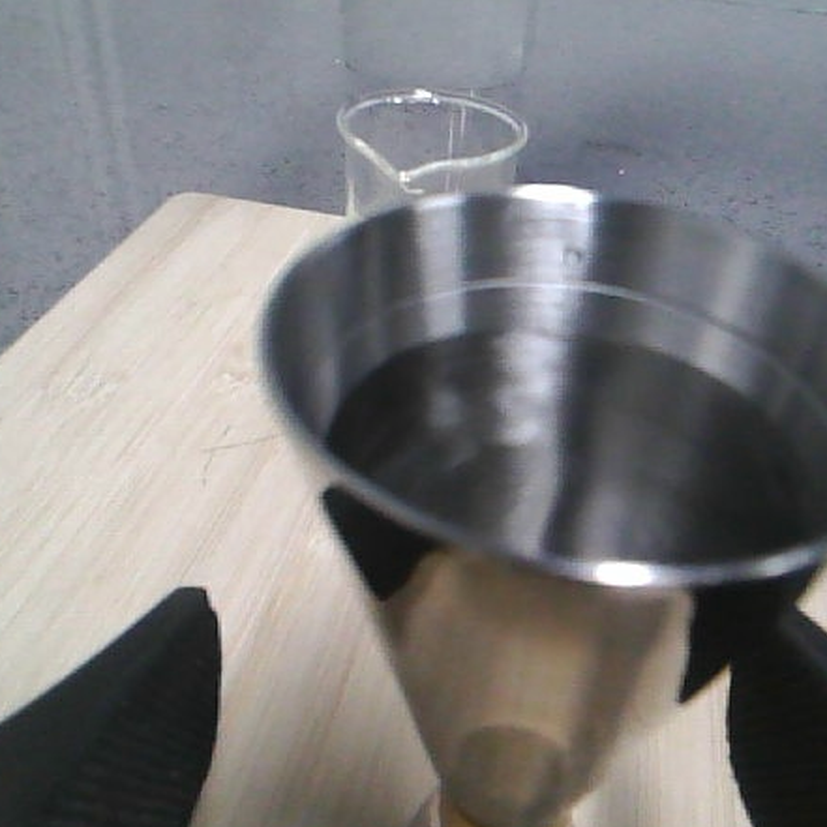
**Question:** Tell me whether the hand should shift up or down, as the wrist camera sees it, to point at the jigger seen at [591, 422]. Answer in a sentence.
**Answer:** Nudge it up.

